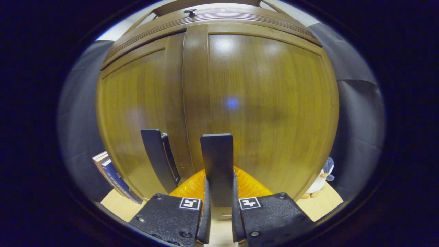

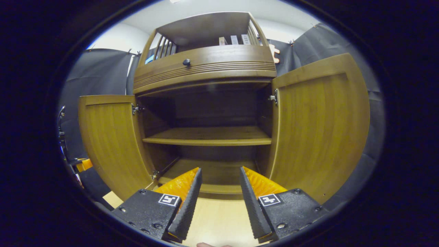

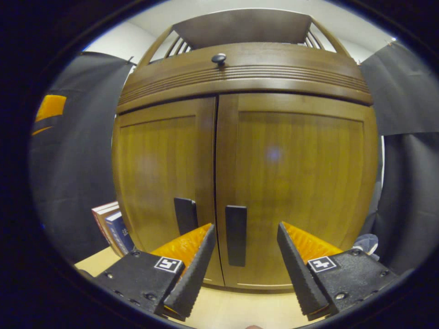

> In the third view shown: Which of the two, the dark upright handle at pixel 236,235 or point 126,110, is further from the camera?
point 126,110
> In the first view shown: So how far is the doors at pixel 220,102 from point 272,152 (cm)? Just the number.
11.5
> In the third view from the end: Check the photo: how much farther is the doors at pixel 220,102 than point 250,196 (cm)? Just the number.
6.2
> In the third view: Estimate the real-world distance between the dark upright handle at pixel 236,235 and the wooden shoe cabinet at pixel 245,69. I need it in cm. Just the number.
31.6
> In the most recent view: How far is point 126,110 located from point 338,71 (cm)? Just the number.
45.3
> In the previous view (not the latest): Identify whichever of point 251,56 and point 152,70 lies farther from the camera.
point 152,70
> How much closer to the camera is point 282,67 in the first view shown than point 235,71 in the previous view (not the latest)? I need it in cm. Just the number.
17.5
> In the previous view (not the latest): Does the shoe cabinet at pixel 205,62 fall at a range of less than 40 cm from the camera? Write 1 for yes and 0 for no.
1
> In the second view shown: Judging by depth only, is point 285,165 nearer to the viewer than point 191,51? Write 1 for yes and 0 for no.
1
